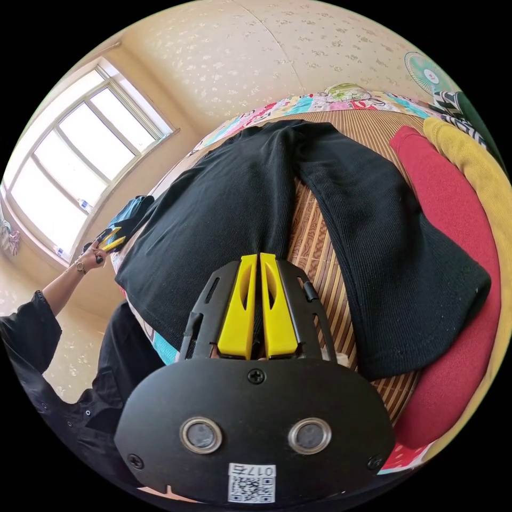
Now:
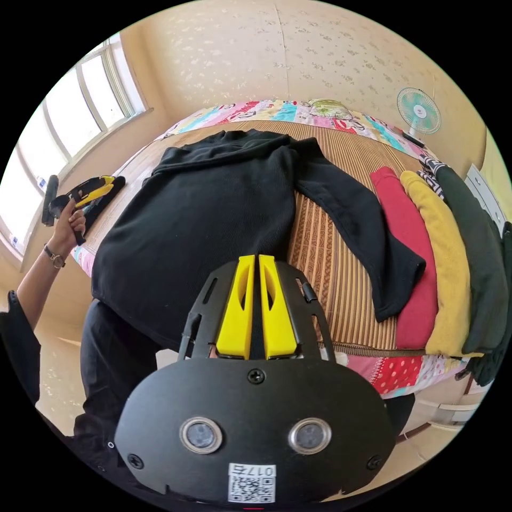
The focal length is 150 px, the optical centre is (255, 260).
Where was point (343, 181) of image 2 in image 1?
[351, 154]
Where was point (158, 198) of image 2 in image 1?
[169, 210]
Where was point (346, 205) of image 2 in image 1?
[350, 182]
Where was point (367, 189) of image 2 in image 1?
[384, 159]
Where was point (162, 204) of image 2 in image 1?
[169, 214]
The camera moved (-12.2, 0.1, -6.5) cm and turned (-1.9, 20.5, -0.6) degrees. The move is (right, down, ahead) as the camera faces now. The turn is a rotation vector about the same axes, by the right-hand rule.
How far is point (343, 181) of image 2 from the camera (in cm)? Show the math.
Match in image 1: (351, 154)
Lens distortion: too large to triangulate
Estimated depth ≈ 30.1 cm
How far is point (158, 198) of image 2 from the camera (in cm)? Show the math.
Match in image 1: (169, 210)
Lens distortion: too large to triangulate
Estimated depth ≈ 35.2 cm
